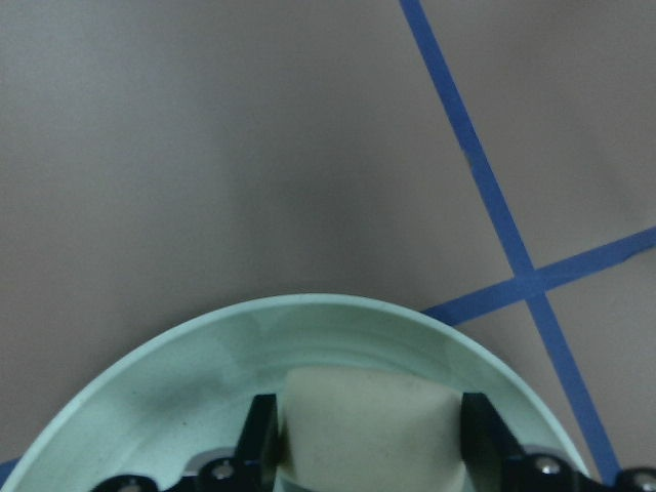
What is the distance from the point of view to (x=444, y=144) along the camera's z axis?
0.209 meters

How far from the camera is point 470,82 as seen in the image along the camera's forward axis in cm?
21.8

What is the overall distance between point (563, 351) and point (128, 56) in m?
0.216

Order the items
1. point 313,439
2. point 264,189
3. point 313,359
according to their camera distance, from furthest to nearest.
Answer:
point 264,189, point 313,359, point 313,439

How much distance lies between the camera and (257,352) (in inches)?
6.48

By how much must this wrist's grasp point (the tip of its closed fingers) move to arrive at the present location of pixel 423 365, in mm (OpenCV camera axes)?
(21, -15, 12)

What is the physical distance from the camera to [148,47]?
19.6cm

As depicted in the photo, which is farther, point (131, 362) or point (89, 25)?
point (89, 25)

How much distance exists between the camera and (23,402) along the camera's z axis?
0.160 m

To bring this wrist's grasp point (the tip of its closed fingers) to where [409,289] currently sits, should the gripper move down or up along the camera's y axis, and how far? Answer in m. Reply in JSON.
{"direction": "up", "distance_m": 0.041}

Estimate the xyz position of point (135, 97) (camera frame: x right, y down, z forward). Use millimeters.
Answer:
(-79, -59, 190)

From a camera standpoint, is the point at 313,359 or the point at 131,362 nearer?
the point at 131,362

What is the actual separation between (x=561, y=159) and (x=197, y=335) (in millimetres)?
176

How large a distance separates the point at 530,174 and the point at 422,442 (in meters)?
0.131

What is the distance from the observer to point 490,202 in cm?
20.6

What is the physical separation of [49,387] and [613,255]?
0.231 metres

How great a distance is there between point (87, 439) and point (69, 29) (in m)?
0.158

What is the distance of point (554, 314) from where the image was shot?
19.9 cm

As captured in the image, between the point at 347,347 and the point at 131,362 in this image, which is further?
the point at 347,347

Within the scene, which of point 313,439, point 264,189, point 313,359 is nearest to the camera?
point 313,439

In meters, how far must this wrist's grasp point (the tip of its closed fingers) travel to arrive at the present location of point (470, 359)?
0.041

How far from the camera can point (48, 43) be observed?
0.190 metres

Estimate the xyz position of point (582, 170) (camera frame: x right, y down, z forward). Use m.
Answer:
(0.115, -0.034, 0.217)

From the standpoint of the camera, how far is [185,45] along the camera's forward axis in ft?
0.653

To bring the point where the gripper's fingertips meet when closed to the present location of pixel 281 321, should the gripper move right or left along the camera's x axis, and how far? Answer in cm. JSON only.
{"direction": "left", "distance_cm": 2.9}

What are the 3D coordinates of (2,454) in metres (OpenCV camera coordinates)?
(-0.109, 0.069, 0.155)

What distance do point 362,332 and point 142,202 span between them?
9.7 centimetres
